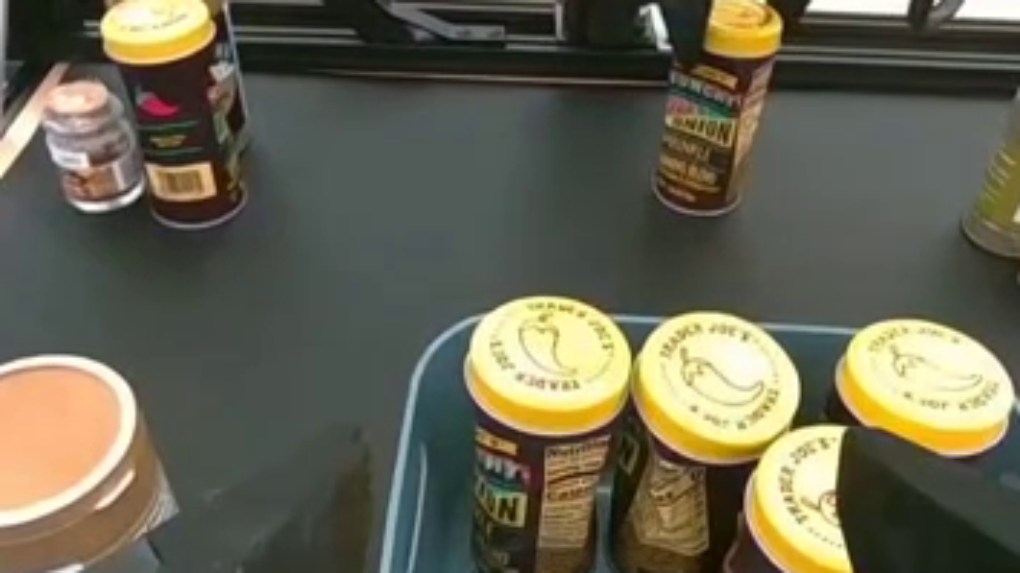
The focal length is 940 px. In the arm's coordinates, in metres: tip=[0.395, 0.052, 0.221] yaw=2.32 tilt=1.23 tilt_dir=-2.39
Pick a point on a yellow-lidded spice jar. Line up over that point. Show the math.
Yellow-lidded spice jar: pixel (551, 349)
Going straight down, the gripper lands: below the image
Offset right in the image ≈ -0.004 m
Offset up in the image ≈ 0.134 m
Image right, in the arm's axes = (cos(yaw), sin(yaw)) = (cos(2.32), sin(2.32)) = (-0.681, 0.732)
Image up, in the arm's axes = (-sin(yaw), cos(yaw)) = (-0.732, -0.681)
Move = offset right · image right + offset up · image up = -0.004 · (-0.681, 0.732) + 0.134 · (-0.732, -0.681) = (-0.095, -0.094) m
New position = tip + move = (0.395, 0.052) + (-0.095, -0.094) = (0.300, -0.042) m
Distance to move = √((-0.095)² + (-0.094)²) = 0.134 m
Lined up already (within 0.02 m)? 0.134 ≥ 0.02, so no
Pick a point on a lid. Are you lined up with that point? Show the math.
Lid: pixel (716, 390)
Going straight down, the gripper lands: below the image
Offset right in the image ≈ 0.045 m
Offset up in the image ≈ 0.123 m
Image right, in the arm's axes = (cos(yaw), sin(yaw)) = (cos(2.32), sin(2.32)) = (-0.681, 0.732)
Image up, in the arm's axes = (-sin(yaw), cos(yaw)) = (-0.732, -0.681)
Move = offset right · image right + offset up · image up = 0.045 · (-0.681, 0.732) + 0.123 · (-0.732, -0.681) = (-0.121, -0.051) m
New position = tip + move = (0.395, 0.052) + (-0.121, -0.051) = (0.274, 0.001) m
Distance to move = √((-0.121)² + (-0.051)²) = 0.131 m
Lined up (within 0.02 m)? 0.131 ≥ 0.02, so no
